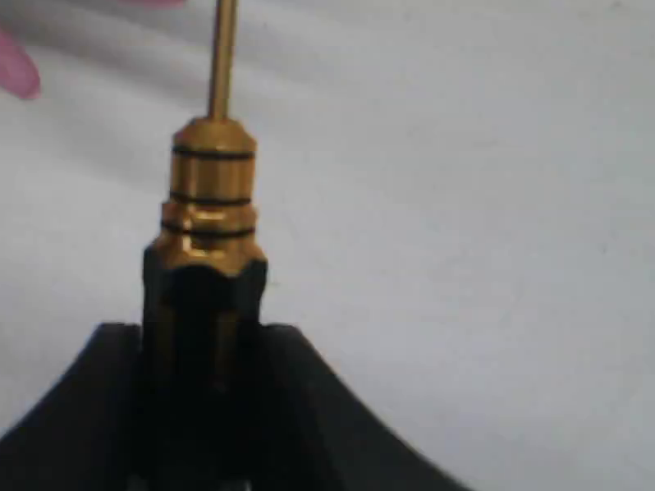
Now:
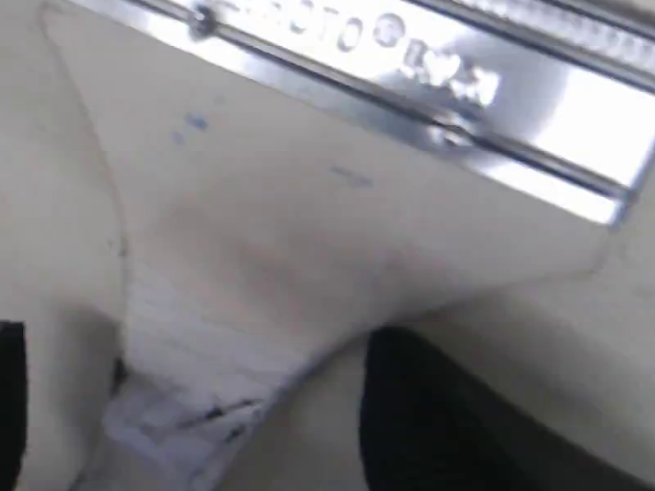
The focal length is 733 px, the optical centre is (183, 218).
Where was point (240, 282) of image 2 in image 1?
out of view
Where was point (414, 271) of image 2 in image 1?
out of view
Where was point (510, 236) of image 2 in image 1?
out of view
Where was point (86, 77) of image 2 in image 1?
out of view
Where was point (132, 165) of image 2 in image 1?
out of view
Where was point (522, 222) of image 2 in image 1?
out of view
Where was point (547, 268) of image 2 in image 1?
out of view
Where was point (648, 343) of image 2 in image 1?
out of view
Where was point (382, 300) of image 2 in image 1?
out of view
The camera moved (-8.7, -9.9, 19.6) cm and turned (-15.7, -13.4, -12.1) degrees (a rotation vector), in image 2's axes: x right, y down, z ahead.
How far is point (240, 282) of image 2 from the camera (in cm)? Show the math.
Same point in image 1: out of view, so can't triangulate
Depth ≈ 12.5 cm
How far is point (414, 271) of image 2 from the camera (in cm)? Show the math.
Same point in image 1: out of view, so can't triangulate
Depth ≈ 11.7 cm
